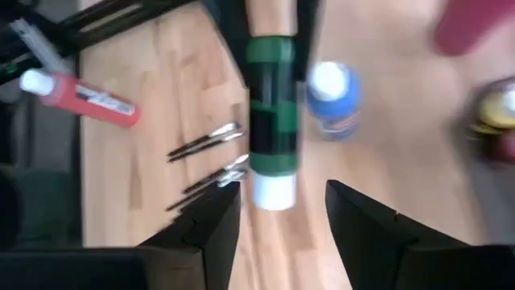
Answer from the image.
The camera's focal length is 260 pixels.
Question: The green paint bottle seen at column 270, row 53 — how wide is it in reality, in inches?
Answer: Approximately 1.1 inches

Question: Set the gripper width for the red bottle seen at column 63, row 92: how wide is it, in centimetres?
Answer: Approximately 4.5 centimetres

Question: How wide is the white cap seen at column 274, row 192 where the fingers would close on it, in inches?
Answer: Approximately 1.1 inches

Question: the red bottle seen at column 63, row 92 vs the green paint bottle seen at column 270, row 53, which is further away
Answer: The red bottle

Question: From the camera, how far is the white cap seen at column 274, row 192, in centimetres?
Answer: Approximately 15.8 centimetres

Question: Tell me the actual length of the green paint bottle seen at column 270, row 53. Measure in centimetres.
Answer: Approximately 10.0 centimetres

